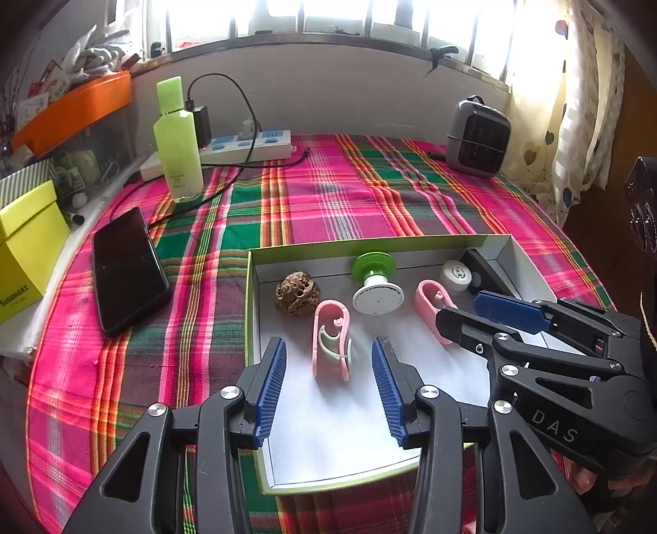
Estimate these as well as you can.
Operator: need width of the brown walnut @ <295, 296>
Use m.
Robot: 0.029
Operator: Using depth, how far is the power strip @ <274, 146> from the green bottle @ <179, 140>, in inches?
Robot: 5.9
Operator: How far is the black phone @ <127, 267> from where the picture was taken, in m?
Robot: 0.180
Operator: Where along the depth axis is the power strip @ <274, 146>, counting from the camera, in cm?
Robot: 32.8
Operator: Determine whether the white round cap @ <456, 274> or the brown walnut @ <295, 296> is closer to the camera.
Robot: brown walnut
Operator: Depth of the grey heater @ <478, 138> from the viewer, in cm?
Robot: 31.8
